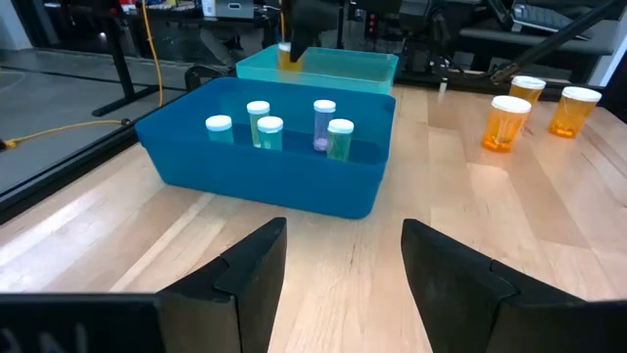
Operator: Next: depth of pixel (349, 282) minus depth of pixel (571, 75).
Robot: -21.3 in
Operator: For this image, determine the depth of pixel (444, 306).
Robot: 3.0 in
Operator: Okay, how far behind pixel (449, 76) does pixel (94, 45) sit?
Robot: 108.5 in
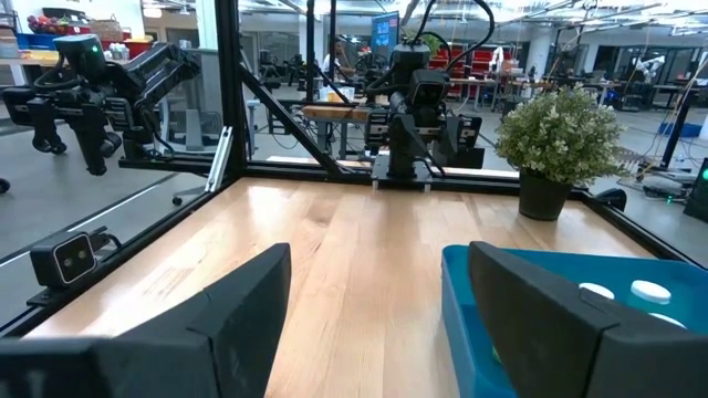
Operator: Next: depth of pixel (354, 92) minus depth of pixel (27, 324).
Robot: 71.2 in
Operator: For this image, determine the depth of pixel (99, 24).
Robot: 129.0 in
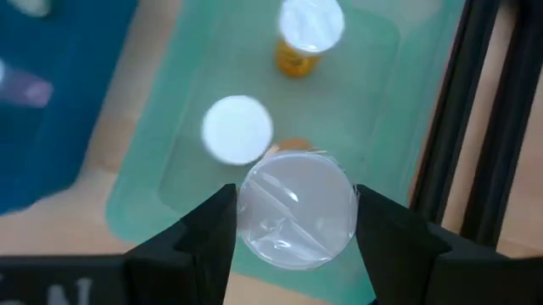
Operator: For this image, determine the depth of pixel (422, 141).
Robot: 10.3 in
